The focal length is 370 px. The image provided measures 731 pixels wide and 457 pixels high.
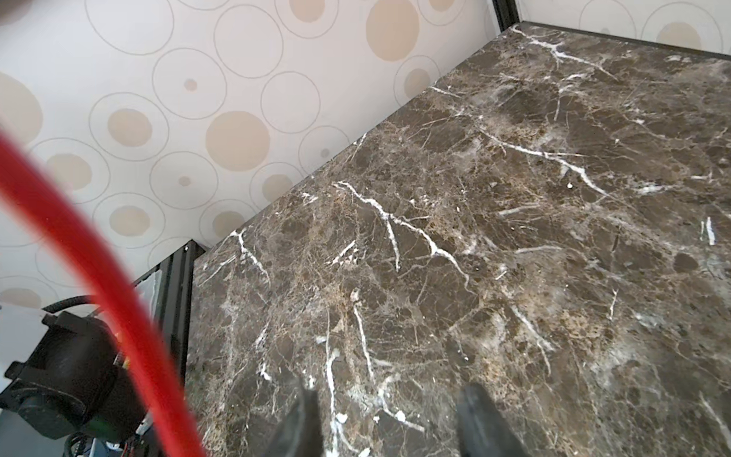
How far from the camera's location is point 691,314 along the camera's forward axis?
0.835 feet

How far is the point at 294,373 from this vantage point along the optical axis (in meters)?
0.409

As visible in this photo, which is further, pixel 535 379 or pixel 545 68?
pixel 545 68

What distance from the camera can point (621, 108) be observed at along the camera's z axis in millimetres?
395

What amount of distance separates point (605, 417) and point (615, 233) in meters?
0.144

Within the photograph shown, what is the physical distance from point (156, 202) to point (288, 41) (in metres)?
0.346

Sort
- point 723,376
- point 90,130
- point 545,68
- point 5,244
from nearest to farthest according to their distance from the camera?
point 723,376 → point 545,68 → point 90,130 → point 5,244

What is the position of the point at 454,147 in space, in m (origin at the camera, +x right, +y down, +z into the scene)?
(0.126, -0.106, 0.503)

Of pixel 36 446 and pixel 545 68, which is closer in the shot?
pixel 545 68

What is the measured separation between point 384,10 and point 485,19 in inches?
8.47

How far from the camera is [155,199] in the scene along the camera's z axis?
672mm

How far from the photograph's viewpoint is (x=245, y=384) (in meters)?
0.437

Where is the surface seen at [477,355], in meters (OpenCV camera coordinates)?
(0.096, 0.098, 0.318)

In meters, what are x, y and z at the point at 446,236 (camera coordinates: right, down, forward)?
(0.093, 0.006, 0.416)

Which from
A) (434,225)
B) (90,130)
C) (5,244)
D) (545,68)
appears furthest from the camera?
(5,244)

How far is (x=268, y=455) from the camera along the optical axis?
7.6 centimetres

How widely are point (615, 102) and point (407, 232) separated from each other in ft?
0.923

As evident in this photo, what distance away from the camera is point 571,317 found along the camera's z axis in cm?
29.6

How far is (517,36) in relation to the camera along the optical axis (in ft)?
1.990

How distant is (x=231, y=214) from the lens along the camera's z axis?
2.395 ft

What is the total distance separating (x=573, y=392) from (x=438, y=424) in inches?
4.05

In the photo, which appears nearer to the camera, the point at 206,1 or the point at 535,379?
the point at 535,379

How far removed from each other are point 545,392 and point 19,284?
0.810 metres
